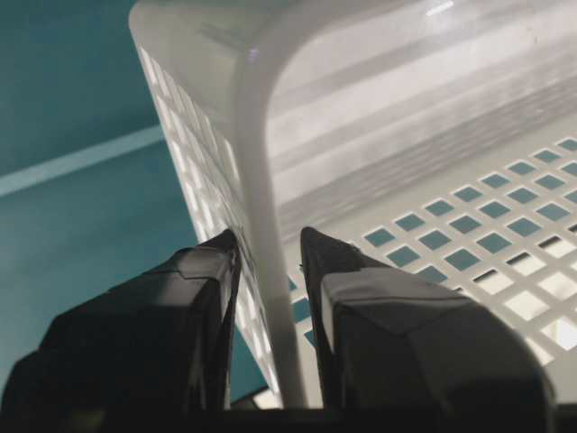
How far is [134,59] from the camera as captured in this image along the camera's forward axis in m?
0.420

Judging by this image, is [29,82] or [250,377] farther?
[250,377]

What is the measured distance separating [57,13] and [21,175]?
11.8 cm

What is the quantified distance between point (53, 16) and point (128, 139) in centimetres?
10.0

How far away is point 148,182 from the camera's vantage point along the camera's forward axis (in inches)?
18.07

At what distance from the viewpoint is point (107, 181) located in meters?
0.446

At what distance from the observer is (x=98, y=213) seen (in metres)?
0.452

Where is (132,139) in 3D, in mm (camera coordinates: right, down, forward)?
(-112, -57, 441)

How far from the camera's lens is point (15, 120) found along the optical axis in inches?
15.87

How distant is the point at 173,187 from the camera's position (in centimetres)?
46.9

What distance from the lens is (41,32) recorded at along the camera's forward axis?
0.391 m

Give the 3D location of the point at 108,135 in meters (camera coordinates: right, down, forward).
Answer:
(-0.128, -0.058, 0.434)

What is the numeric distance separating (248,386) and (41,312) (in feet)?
0.702

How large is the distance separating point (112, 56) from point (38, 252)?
16.0 cm

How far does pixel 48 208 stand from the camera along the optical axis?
43.4 cm

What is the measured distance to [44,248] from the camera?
443 mm

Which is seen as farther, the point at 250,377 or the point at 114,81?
the point at 250,377

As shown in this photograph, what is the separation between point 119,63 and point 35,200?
120mm

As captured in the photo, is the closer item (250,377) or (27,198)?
(27,198)

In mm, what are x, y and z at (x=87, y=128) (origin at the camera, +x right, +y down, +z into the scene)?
(-141, -63, 426)

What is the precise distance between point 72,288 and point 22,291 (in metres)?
0.037
